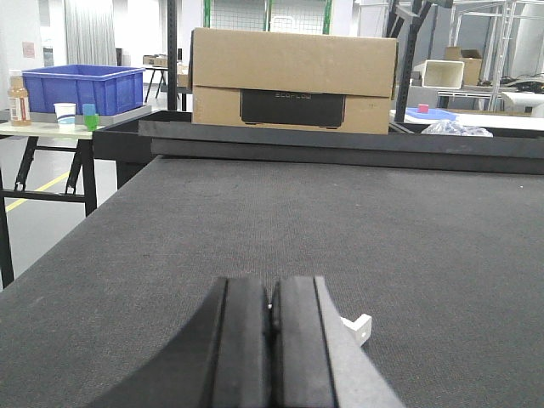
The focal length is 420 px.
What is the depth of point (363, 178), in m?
0.872
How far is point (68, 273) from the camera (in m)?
0.458
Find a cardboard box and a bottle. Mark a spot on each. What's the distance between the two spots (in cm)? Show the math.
Cardboard box: pixel (293, 81), depth ~ 96.1 cm
Bottle: pixel (17, 97), depth ~ 136.4 cm
Difference in the image plane ~ 86.3 cm
Depth difference = 136.4 - 96.1 = 40.3 cm
Straight-line distance = sqrt(difference in the image plane**2 + depth difference**2) = sqrt(86.3**2 + 40.3**2) = 95.2 cm
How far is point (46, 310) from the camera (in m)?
0.388
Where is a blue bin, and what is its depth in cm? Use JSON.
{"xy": [82, 89], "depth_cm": 142.4}
